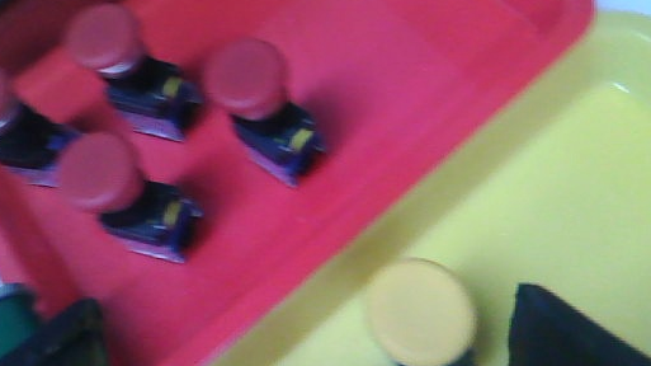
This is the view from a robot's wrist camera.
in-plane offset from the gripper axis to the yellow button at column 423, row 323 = 3.8 cm right, then 5.4 cm down.
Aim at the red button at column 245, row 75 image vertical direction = Up.
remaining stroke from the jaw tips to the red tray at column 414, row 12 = 27.7 cm.
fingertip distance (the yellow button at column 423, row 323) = 10.9 cm.
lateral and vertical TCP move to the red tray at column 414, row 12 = 6.1 cm right, then 2.9 cm up.
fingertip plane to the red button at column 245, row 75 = 17.1 cm.
